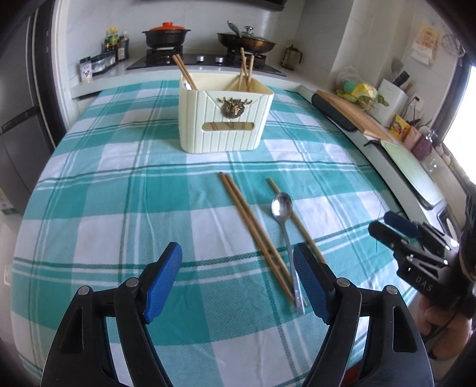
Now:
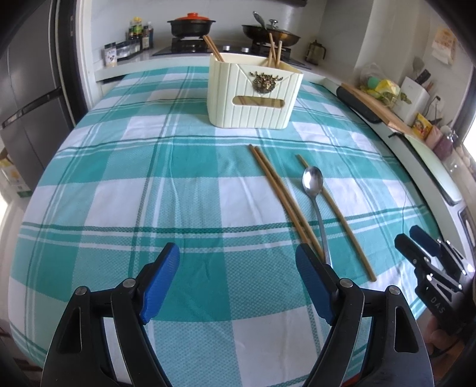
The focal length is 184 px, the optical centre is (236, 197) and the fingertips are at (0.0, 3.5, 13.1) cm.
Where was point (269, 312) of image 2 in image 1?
[243, 333]
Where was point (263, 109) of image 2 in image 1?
[233, 132]
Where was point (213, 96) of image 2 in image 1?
[183, 124]
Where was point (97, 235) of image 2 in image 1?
[86, 272]
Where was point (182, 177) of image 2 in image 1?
[157, 211]
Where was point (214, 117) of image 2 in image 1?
[185, 144]
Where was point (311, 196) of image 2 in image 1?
[280, 222]
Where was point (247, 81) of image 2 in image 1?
[216, 107]
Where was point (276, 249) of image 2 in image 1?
[246, 278]
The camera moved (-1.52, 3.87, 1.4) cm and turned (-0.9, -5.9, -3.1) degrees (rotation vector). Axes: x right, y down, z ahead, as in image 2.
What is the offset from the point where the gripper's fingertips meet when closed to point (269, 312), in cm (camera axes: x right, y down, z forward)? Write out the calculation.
Match in image 1: (243, 333)
Lens distortion: too large to triangulate
Estimated depth ≈ 14.8 cm
Right of the camera ≈ 3.2 cm
Down from the camera ≈ 10.9 cm
From the fingertips = (right, down, depth) − fingertips = (3.2, 10.9, 14.8) − (0.0, 3.5, 13.1) = (3.2, 7.4, 1.7) cm
Between the fingers? no
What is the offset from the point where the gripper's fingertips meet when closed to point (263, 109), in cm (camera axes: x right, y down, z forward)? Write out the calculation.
Match in image 1: (233, 132)
Lens distortion: too large to triangulate
Estimated depth ≈ 30.3 cm
Right of the camera ≈ 4.9 cm
Down from the camera ≈ -15.9 cm
From the fingertips = (right, down, depth) − fingertips = (4.9, -15.9, 30.3) − (0.0, 3.5, 13.1) = (4.9, -19.4, 17.2) cm
Between the fingers? no
